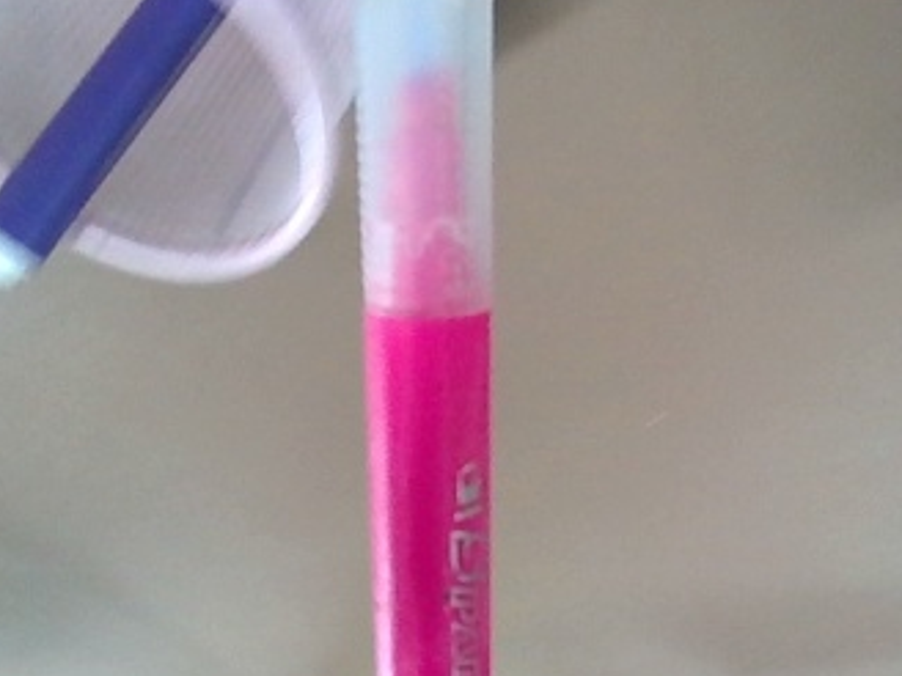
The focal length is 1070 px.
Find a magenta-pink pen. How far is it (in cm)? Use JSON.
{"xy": [427, 26], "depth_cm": 11.3}
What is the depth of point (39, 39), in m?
0.232
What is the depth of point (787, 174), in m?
0.300
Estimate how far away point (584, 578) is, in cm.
49.8
